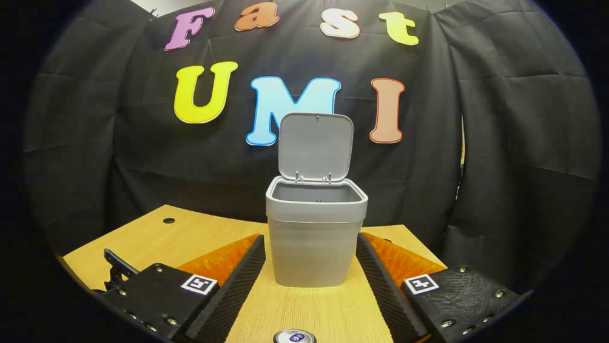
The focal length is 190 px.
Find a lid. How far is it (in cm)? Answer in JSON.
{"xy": [316, 133], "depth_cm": 48.5}
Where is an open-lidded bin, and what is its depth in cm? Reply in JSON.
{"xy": [299, 210], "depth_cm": 31.8}
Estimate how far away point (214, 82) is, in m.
0.675
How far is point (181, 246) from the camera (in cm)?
44.1
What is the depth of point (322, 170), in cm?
51.7
